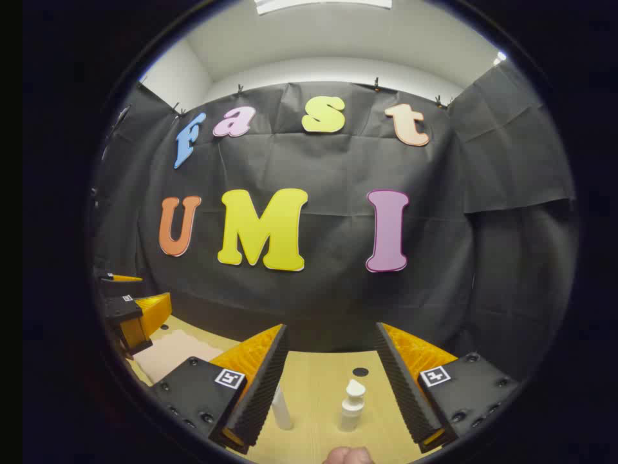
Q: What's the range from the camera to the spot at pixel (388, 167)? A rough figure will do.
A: 0.75 m or so.
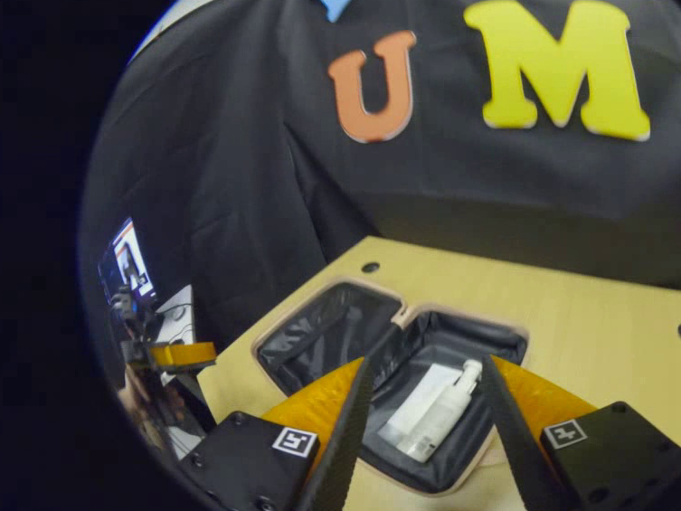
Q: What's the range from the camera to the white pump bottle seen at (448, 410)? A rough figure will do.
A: 0.30 m or so.
